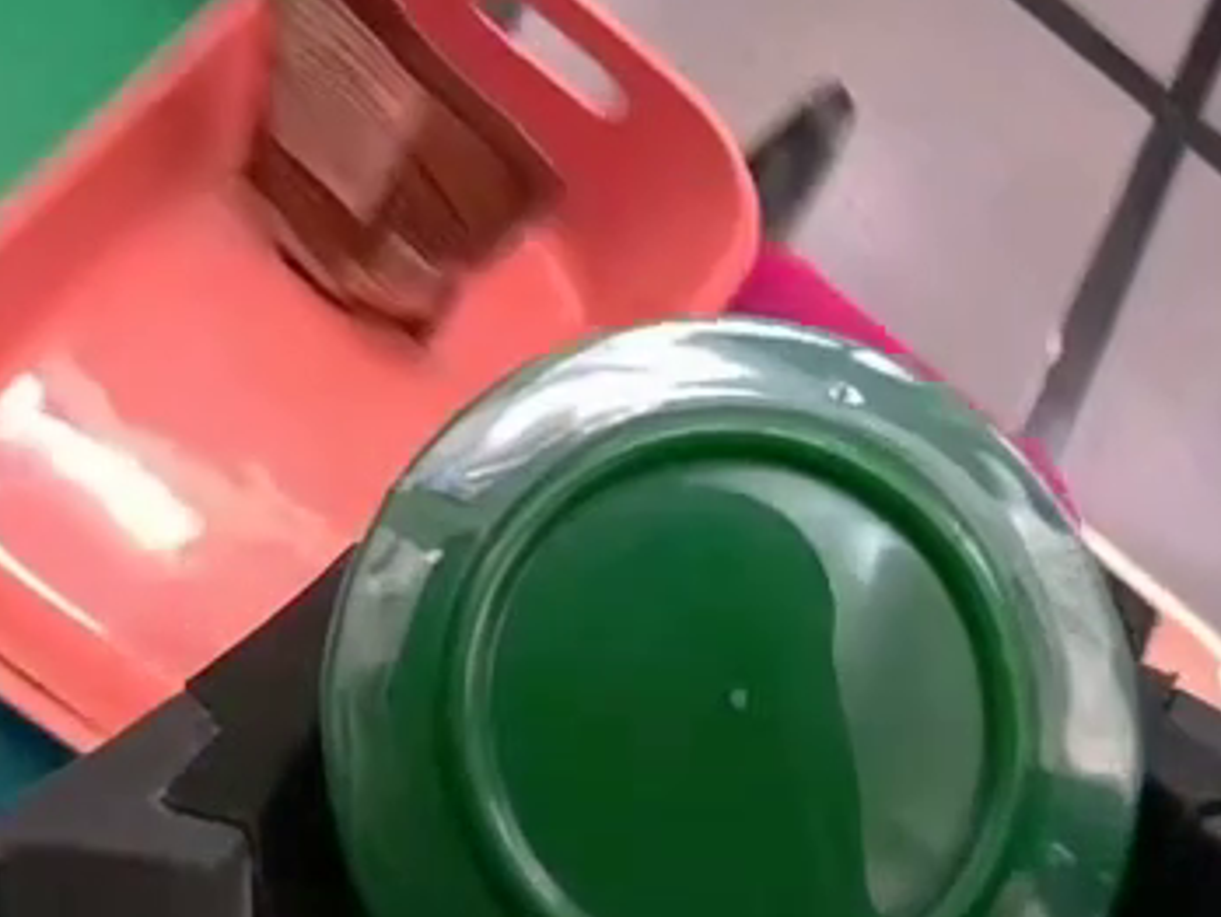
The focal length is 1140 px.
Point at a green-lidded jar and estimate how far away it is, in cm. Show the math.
Location: (736, 757)
Endpoints: (327, 672), (1131, 672)
Apparent span = 1131 - 327 = 804 px
True span: about 4.8 cm
Distance = focal length * true span / apparent span = 1140 * 4.8 / 804 = 6.8 cm
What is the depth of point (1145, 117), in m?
1.85
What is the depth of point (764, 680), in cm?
6.5
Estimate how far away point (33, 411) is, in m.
0.29
